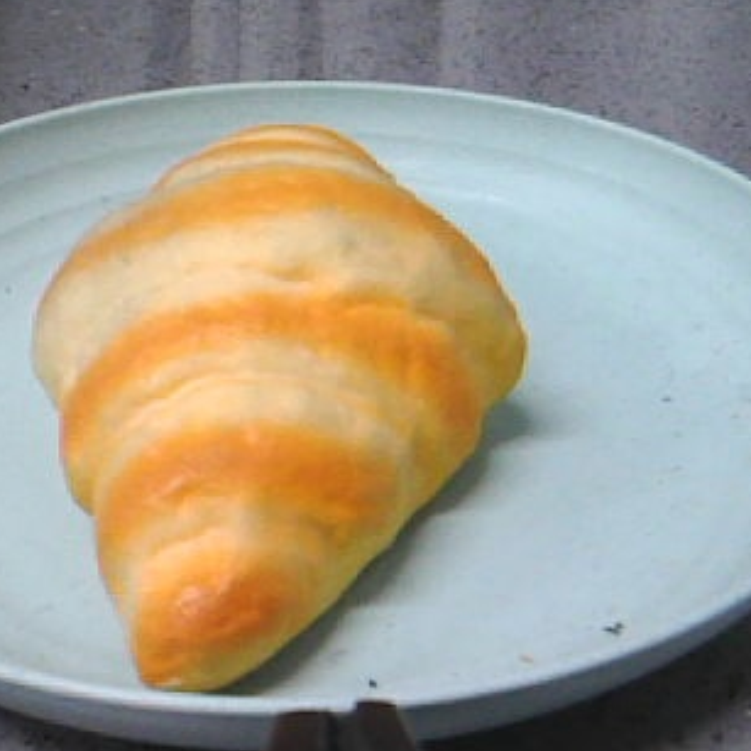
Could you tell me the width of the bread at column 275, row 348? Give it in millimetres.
77 mm
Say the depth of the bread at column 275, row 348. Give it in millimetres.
182 mm
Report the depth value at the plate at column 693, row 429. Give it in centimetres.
22.6 cm
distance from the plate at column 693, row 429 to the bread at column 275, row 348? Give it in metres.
0.089 m
